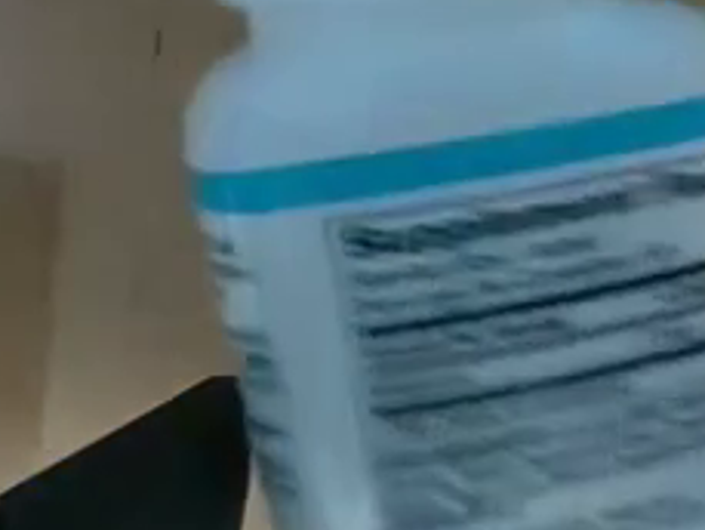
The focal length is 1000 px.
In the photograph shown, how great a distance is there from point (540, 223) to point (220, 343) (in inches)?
1.94

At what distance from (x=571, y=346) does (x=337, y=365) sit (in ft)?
0.07

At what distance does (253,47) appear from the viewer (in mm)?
86

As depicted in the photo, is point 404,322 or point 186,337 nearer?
point 404,322

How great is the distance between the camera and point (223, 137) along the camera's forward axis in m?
0.08

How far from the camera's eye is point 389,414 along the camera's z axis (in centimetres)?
8.5

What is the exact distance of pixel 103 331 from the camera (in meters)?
0.12

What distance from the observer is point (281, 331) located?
86 millimetres

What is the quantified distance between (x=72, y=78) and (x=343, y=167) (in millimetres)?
42

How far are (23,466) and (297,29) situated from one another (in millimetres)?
64

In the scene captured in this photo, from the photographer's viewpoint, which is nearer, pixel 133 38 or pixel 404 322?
pixel 404 322

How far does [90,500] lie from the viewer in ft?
0.25

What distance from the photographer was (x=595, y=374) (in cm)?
8.5

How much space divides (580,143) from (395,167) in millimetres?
15

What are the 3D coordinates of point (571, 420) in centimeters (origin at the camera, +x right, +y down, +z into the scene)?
(1.9, 1.3, 8.5)

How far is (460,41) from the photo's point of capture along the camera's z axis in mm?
79

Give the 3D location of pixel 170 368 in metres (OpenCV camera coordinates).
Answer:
(-0.020, 0.012, 0.118)

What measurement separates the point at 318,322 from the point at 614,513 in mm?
32

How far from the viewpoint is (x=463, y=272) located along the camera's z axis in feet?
0.27

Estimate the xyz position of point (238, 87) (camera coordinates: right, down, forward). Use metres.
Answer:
(-0.009, -0.015, 0.085)
